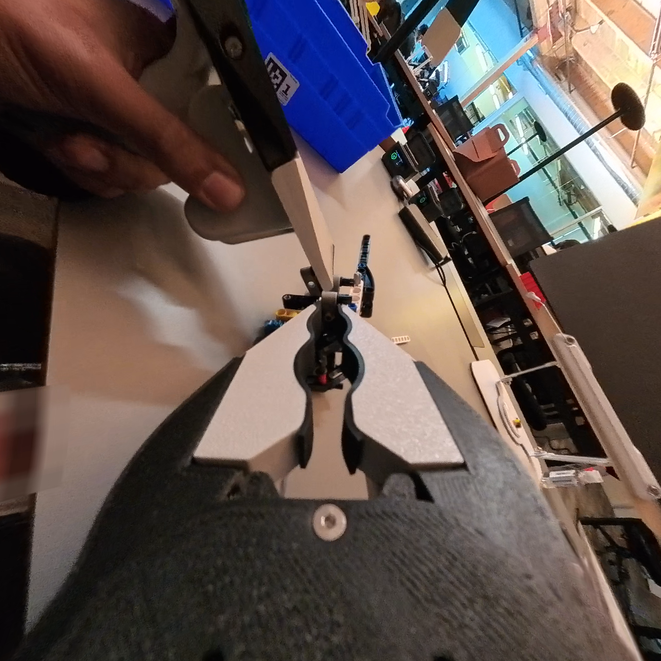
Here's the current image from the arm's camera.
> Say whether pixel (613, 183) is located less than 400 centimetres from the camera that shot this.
No.
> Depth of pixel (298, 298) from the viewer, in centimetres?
17.0 centimetres.
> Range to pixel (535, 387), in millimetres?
2075 millimetres.
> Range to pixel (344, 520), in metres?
0.051 metres.
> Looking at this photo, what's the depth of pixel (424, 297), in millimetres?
465 millimetres.
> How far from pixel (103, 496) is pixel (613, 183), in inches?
292.1 inches.
